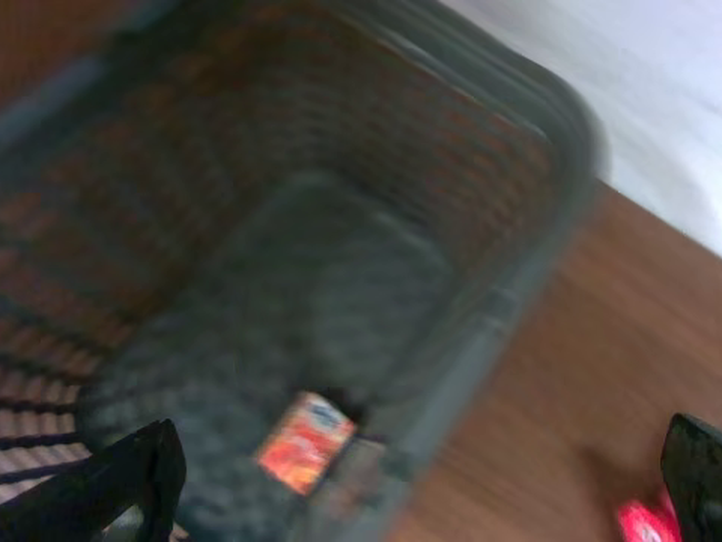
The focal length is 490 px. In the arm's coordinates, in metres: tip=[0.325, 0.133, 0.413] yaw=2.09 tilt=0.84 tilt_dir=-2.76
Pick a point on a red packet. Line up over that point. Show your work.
Red packet: pixel (307, 441)
Going straight down, the gripper lands at: (360, 461)
Offset right in the picture ≈ -0.049 m
Offset up in the picture ≈ 0.015 m
Picture right, in the arm's axes = (cos(yaw), sin(yaw)) = (cos(2.09), sin(2.09)) = (-0.496, 0.868)
Picture up, in the arm's axes = (-sin(yaw), cos(yaw)) = (-0.868, -0.496)
Move = offset right × picture right + offset up × picture up = -0.049 × (-0.496, 0.868) + 0.015 × (-0.868, -0.496) = (0.011, -0.050) m
New position = tip + move = (0.325, 0.133) + (0.011, -0.050) = (0.336, 0.083) m
Distance to move = √(0.011² + (-0.050)²) = 0.051 m
Lined up to begin with (within 0.02 m)? 0.051 ≥ 0.02, so no
